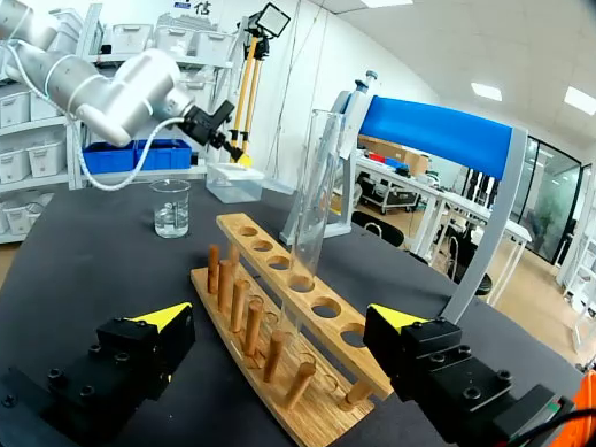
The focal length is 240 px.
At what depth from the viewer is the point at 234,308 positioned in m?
0.19

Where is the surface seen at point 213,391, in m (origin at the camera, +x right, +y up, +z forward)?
(-0.067, -0.139, 0.155)

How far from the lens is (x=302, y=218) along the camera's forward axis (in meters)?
0.16

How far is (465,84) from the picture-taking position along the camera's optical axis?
316.4 cm

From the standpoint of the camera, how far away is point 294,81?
243.6cm

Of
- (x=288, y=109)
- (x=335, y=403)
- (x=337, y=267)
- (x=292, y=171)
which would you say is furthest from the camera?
(x=292, y=171)

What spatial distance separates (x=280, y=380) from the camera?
0.549 feet

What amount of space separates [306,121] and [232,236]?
2838mm

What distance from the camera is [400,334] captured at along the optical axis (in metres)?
0.07

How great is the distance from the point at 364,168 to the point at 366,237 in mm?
1565

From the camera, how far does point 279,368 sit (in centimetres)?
17.9

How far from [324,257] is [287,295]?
23.2 cm

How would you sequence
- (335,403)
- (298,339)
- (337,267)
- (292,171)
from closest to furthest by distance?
(335,403) < (298,339) < (337,267) < (292,171)

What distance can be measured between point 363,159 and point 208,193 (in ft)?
5.93

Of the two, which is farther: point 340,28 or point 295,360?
point 340,28

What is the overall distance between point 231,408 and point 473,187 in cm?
329.0

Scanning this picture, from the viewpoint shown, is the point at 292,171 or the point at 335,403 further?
the point at 292,171

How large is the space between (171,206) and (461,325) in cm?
46.9

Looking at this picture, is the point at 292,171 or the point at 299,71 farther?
the point at 292,171

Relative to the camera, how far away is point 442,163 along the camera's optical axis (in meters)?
4.95

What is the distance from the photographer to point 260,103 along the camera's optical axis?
7.600 feet

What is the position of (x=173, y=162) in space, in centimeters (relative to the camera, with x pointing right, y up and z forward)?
(-86.6, 43.1, 150.7)

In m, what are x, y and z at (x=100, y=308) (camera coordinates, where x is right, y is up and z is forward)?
(-0.216, -0.095, 0.188)
